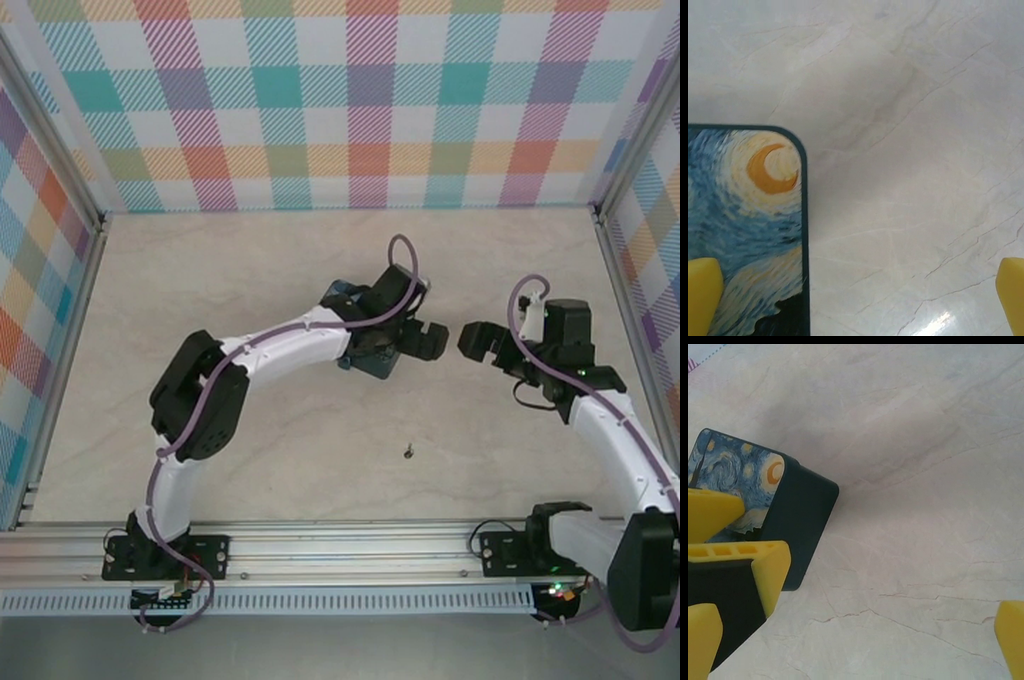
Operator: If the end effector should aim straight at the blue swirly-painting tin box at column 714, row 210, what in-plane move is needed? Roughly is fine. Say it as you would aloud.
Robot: Left: five centimetres; up: two centimetres.
